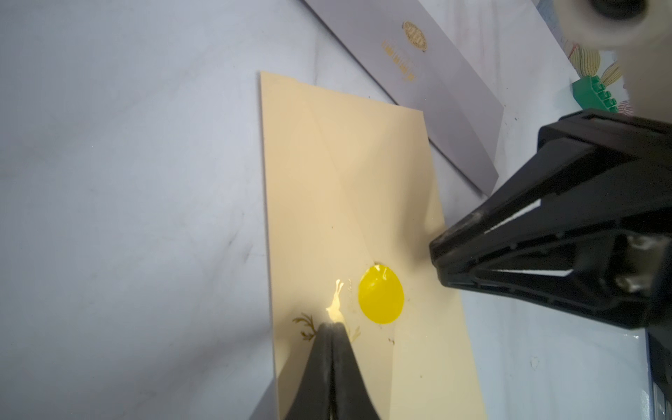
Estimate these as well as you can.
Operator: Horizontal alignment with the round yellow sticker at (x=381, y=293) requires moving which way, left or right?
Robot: Right
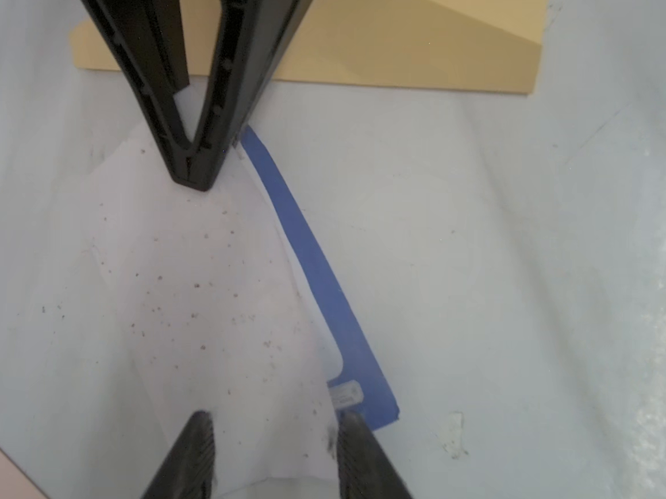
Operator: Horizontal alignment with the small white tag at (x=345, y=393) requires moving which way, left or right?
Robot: Right
